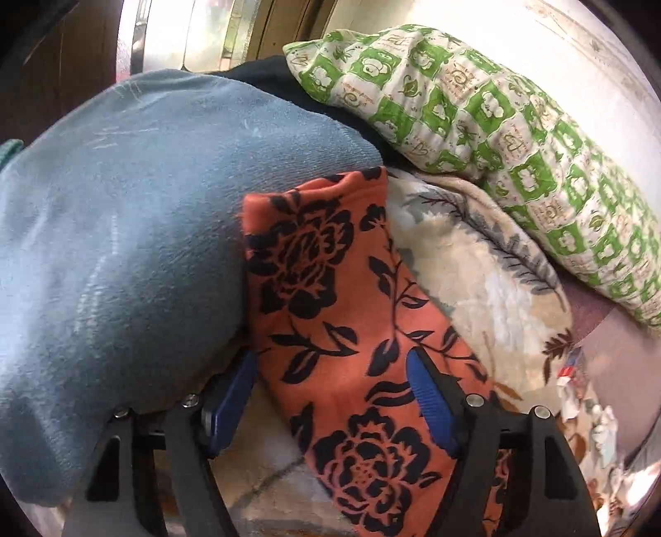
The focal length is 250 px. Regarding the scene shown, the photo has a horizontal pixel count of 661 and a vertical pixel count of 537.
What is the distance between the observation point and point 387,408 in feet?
0.40

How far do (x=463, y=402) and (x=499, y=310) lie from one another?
0.624 ft

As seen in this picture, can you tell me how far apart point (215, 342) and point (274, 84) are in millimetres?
268

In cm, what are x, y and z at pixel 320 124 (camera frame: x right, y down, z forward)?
(-0.7, -13.2, 17.9)

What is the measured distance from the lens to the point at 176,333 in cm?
8.4

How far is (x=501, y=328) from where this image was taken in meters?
0.20

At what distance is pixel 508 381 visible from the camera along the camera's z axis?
0.572 ft

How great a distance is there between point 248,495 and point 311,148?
0.21 meters

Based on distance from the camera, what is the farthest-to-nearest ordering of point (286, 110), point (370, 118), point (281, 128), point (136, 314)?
point (370, 118)
point (286, 110)
point (281, 128)
point (136, 314)

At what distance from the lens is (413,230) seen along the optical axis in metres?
0.22

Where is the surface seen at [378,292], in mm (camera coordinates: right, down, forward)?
(31, 5, 157)

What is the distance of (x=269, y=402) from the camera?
0.388ft

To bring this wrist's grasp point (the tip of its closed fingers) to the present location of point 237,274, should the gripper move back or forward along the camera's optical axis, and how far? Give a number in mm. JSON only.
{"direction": "back", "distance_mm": 23}

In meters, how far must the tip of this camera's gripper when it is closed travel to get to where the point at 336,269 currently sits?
0.05

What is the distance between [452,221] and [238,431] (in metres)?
0.27

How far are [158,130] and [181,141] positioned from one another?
2.9 cm

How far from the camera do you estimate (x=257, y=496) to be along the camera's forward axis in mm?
88

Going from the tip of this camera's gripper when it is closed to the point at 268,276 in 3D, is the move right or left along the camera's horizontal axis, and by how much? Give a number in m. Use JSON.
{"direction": "left", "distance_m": 0.029}

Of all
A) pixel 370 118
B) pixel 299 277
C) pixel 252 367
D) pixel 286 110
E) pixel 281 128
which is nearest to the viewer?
pixel 252 367

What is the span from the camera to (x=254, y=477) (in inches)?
3.71

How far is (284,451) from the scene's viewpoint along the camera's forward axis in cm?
10.7

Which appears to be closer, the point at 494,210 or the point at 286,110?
the point at 286,110

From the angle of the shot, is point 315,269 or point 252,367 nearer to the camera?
point 252,367

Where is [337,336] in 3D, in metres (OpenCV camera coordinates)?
(0.004, 0.028, 0.138)

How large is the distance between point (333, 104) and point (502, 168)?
0.592 ft

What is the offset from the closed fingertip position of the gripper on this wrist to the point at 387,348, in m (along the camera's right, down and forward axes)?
(0.034, 0.003, 0.011)
